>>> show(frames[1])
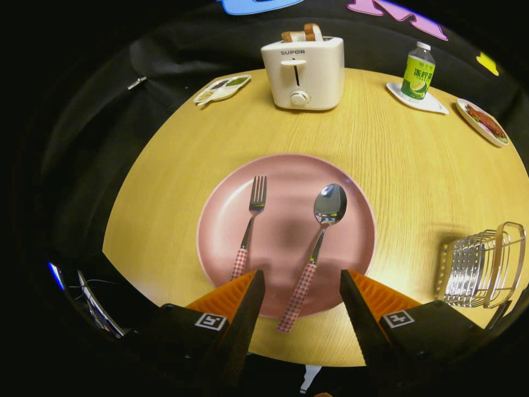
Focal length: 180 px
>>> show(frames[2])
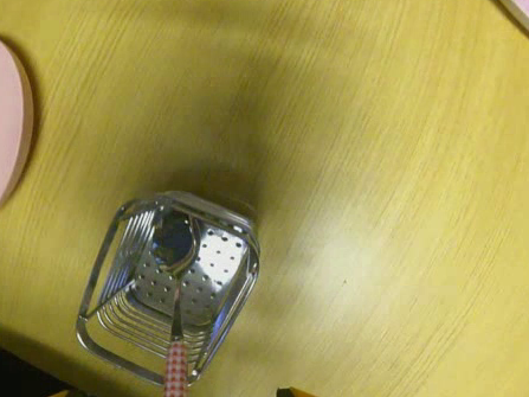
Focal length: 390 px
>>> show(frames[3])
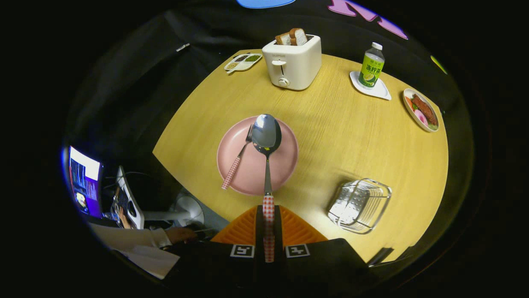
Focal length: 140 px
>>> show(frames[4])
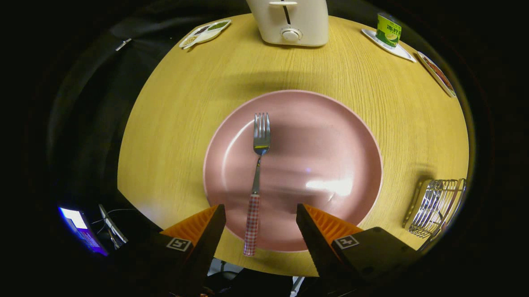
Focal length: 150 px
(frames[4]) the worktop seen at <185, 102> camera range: 0.229 m
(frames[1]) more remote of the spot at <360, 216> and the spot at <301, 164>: the spot at <301, 164>
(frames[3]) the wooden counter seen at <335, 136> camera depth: 0.304 m
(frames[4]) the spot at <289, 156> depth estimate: 0.170 m
